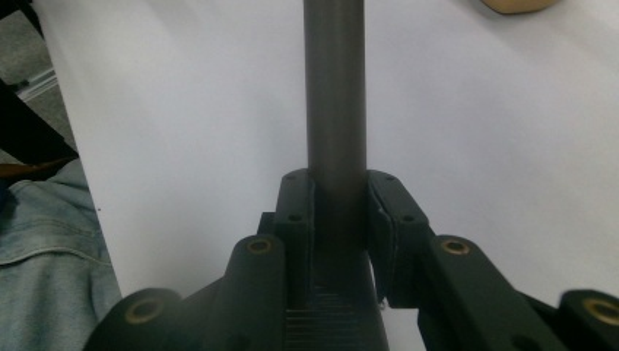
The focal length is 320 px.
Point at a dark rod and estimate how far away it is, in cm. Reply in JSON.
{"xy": [333, 16], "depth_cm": 7.7}
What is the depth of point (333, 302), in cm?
8.2
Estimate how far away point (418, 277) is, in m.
0.068
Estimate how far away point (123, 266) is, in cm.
19.2
